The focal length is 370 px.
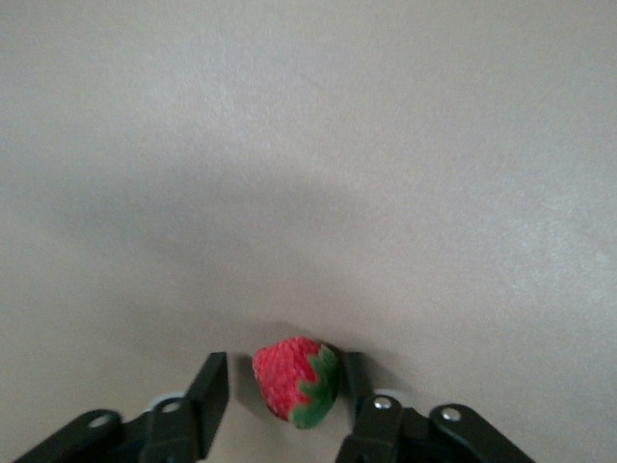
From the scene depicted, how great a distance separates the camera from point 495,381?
14.1 cm

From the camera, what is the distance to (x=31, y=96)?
17.2cm

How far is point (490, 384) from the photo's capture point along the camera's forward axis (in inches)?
5.57

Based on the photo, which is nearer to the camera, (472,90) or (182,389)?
(472,90)

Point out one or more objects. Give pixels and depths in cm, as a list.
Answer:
- strawberry [289,382]: 13.0 cm

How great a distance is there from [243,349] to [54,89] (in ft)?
0.481

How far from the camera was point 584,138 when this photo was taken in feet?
0.433

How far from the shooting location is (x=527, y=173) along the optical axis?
0.136m

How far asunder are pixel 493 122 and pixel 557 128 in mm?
22

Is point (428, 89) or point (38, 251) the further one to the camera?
point (38, 251)

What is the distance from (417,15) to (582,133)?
74mm

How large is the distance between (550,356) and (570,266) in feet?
0.112

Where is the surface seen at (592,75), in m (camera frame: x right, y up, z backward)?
(0.100, 0.056, -0.132)

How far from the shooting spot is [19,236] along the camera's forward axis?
176mm

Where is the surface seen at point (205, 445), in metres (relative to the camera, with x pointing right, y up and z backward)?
(-0.035, -0.071, -0.124)

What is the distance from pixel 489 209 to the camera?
13.8 cm

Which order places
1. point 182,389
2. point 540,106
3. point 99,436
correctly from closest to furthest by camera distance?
point 99,436
point 540,106
point 182,389

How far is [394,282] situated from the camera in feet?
0.475
